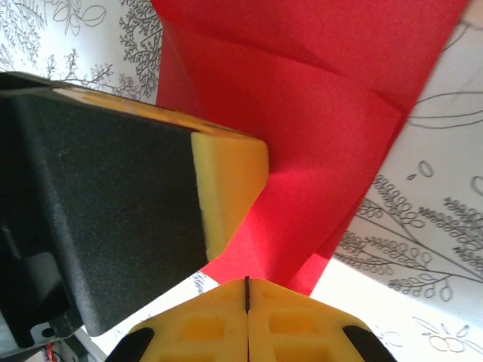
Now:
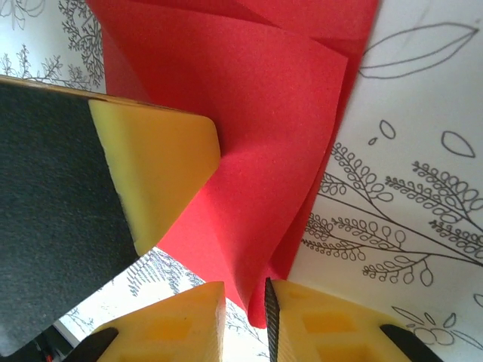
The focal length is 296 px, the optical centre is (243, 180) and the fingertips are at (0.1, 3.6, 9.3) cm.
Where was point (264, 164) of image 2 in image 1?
[309, 186]
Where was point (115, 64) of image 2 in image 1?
[172, 81]
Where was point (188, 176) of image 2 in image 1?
[247, 193]
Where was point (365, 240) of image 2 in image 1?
[394, 258]
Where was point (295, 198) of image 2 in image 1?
[334, 217]
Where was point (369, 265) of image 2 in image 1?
[395, 280]
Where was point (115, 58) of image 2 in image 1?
[173, 76]
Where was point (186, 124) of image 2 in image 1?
[249, 149]
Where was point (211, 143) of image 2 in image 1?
[264, 164]
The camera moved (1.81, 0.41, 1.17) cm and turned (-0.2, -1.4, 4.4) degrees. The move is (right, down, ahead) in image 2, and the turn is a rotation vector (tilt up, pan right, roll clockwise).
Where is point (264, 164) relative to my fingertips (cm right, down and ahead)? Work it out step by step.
Match in image 1: (309, 186)
Lens distortion: small
Corrected for the turn = (309, 186) rotated by (0.2, 1.4, -4.4) degrees = (317, 180)
Shift in x = 317 - 264 = 53 px
Pixels from centre = 317 - 243 = 74 px
Depth = (focal length * move right - pixels from centre * move ahead) / shift = (296 * 1.81 - 74 * 1.17) / 53 = (535.76 - 86.58) / 53 = 449.18 / 53 = 8.5 cm
Right of the camera = (x - centre x) * depth / focal length = (264 - 243) * 8.5 / 296 = 0.6 cm
Down from the camera = (y - centre y) * depth / focal length = (164 - 180) * 8.5 / 296 = -0.5 cm
From the fingertips = (right, down, depth) - fingertips = (0.6, -0.5, 8.5) - (0.1, 3.6, 9.3) = (0.5, -4.1, -0.8) cm
Would the fingertips close on that exact spot? no
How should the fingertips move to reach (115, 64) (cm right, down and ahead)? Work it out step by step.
Match in image 1: (172, 81)
Lens distortion: small
Corrected for the turn = (172, 81) rotated by (0.2, 1.4, -4.4) degrees = (172, 86)
Shift in x = 172 - 115 = 57 px
Pixels from centre = 172 - 243 = -71 px
Depth = (focal length * move right - pixels from centre * move ahead) / shift = (296 * 1.81 - (-71) * 1.17) / 57 = (535.76 - (-83.07)) / 57 = 618.83 / 57 = 10.9 cm
Right of the camera = (x - centre x) * depth / focal length = (115 - 243) * 10.9 / 296 = -4.7 cm
Down from the camera = (y - centre y) * depth / focal length = (64 - 180) * 10.9 / 296 = -4.3 cm
From the fingertips = (right, down, depth) - fingertips = (-4.7, -4.3, 10.9) - (0.1, 3.6, 9.3) = (-4.8, -7.9, 1.6) cm
Would the fingertips close on that exact spot? no
